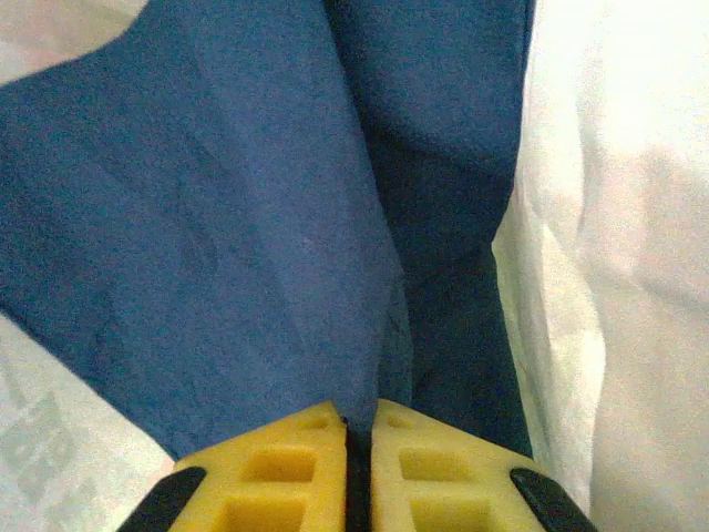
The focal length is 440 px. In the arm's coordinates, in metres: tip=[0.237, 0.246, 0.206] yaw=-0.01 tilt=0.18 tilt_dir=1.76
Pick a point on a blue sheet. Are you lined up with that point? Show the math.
Blue sheet: at (136, 150)
Going straight down, the gripper lands at: (358, 421)
Error right in the image ≈ -0.066 m
Error up in the image ≈ 0.056 m
Image right, in the arm's axes = (cos(yaw), sin(yaw)) = (cos(-0.01), sin(-0.01)) = (1.000, -0.010)
Image up, in the arm's axes = (-sin(yaw), cos(yaw)) = (0.010, 1.000)
Move = error right × image right + error up × image up = -0.066 × (1.000, -0.010) + 0.056 × (0.010, 1.000) = (-0.065, 0.057) m
New position = tip + move = (0.237, 0.246) + (-0.065, 0.057) = (0.172, 0.303) m
Distance to move = √((-0.065)² + 0.057²) = 0.086 m
Lined up (within 0.02 m)? 0.086 ≥ 0.02, so no
